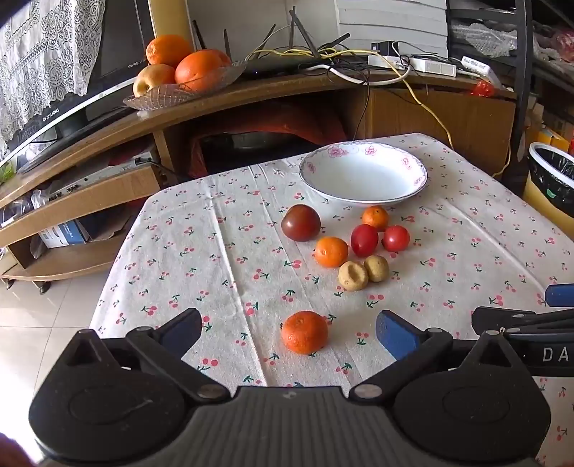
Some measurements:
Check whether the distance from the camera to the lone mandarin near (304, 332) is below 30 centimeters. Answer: Yes
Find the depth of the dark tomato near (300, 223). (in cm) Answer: Around 28.0 centimeters
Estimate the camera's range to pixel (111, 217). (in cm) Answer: Around 65.4 centimeters
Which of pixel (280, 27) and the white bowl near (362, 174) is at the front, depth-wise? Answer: The white bowl near (362, 174)
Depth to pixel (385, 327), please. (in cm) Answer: Around 12.1 centimeters
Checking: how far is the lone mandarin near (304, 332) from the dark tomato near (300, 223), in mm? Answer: Around 127 millimeters
